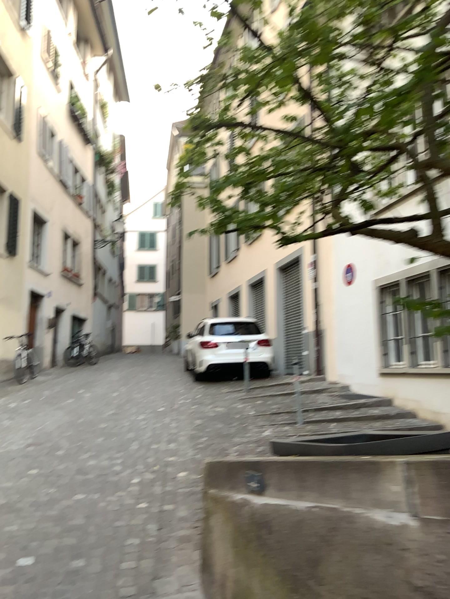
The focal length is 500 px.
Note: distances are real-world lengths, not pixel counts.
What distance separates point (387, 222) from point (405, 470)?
55.9 inches

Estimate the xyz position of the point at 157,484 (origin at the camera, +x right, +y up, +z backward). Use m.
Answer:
(-0.55, -1.48, -3.98)

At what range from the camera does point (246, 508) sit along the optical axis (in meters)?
2.15

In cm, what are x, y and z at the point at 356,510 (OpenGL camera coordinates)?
(40, -66, -155)

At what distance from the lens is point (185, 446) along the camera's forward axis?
4973 millimetres

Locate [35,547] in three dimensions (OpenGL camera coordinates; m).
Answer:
(-1.13, -1.48, -2.96)

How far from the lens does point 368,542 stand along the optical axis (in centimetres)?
149

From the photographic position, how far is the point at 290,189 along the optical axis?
230cm

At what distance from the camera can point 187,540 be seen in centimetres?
300

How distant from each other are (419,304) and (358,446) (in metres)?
0.69

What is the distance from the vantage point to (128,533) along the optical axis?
3115 millimetres

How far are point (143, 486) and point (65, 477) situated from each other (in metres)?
0.71

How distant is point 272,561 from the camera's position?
1956mm

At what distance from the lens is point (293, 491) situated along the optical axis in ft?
6.10

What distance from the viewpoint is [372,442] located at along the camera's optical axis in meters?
2.28

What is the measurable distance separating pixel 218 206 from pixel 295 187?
0.42 m
